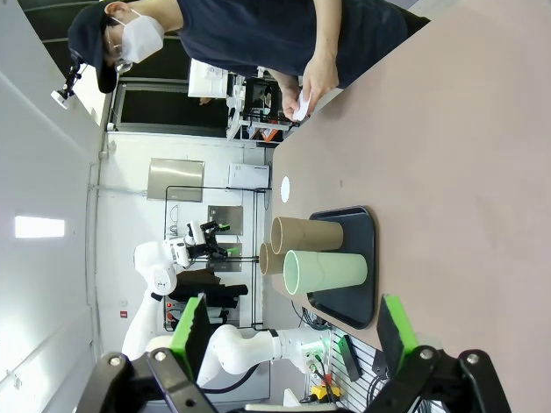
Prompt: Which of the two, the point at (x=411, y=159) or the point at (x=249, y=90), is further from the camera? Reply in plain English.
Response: Depth comparison of the point at (x=411, y=159) and the point at (x=249, y=90): the farther is the point at (x=249, y=90).

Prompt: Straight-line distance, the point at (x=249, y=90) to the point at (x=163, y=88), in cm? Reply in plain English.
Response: The segment joining the point at (x=249, y=90) and the point at (x=163, y=88) has a length of 210.5 cm.

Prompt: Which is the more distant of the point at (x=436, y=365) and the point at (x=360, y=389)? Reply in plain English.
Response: Checking the point at (x=436, y=365) against the point at (x=360, y=389), the farther from the camera turns out to be the point at (x=360, y=389).

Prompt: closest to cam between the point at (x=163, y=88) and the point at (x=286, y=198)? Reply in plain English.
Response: Depth-wise, of the point at (x=163, y=88) and the point at (x=286, y=198), the nearer is the point at (x=286, y=198).

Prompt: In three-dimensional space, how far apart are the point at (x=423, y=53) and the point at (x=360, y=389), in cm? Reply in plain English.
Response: From the point at (x=423, y=53) to the point at (x=360, y=389) it is 92.4 cm.

